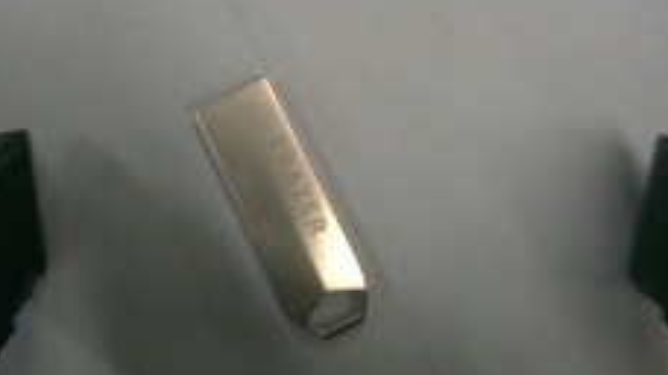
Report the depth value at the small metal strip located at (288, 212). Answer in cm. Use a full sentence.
The depth of the small metal strip located at (288, 212) is 9.6 cm.

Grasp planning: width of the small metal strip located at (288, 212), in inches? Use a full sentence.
Side to side, the width of the small metal strip located at (288, 212) is about 0.5 in.

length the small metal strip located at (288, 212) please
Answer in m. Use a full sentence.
In real life, the small metal strip located at (288, 212) is about 0.039 m long.

